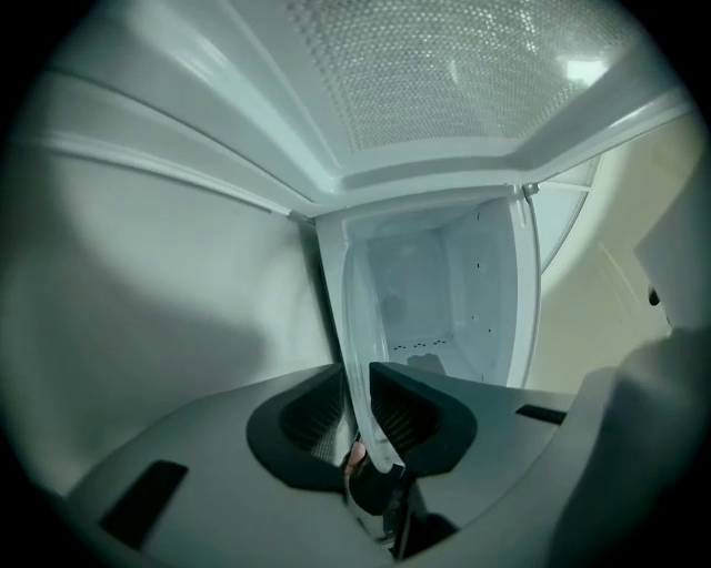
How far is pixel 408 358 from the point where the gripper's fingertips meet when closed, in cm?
29.7

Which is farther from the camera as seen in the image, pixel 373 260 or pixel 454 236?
pixel 373 260

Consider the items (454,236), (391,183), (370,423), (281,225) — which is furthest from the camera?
(454,236)

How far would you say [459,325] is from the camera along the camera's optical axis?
35.4 cm

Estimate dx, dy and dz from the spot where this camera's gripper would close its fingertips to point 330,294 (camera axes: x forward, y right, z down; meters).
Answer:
(0.065, -0.036, -0.039)

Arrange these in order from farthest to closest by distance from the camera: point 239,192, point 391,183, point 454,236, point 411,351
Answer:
point 411,351, point 454,236, point 391,183, point 239,192

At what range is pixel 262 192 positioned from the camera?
8.6 cm

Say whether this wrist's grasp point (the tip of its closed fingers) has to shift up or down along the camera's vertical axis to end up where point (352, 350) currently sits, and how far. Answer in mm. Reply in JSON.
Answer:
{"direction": "down", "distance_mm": 25}

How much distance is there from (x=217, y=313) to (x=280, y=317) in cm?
5.5

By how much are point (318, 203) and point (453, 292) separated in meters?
0.37

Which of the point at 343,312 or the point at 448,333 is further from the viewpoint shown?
the point at 448,333

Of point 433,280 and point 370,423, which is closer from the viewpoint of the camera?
point 370,423

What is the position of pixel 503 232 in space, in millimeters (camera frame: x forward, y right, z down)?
(150, 165, -55)

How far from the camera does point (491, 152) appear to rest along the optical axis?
8.1cm

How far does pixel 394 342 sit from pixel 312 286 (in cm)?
32.8

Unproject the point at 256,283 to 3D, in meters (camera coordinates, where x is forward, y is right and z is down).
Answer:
(0.105, -0.069, 0.002)

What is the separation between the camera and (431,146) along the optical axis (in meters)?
0.08

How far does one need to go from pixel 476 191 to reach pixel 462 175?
0.155ft

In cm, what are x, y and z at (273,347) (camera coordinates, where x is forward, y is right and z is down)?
(11.1, -6.1, 4.9)

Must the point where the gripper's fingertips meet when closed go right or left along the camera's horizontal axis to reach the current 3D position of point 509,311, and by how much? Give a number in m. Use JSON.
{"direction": "right", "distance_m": 0.176}

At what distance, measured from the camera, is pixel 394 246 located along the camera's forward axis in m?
0.41

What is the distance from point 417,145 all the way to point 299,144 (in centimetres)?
6.9

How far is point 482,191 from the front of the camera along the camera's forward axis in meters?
0.13

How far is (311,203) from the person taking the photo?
0.12 meters

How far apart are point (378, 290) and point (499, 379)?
0.32 meters

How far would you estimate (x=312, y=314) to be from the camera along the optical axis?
0.17m

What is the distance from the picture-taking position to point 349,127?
66 mm
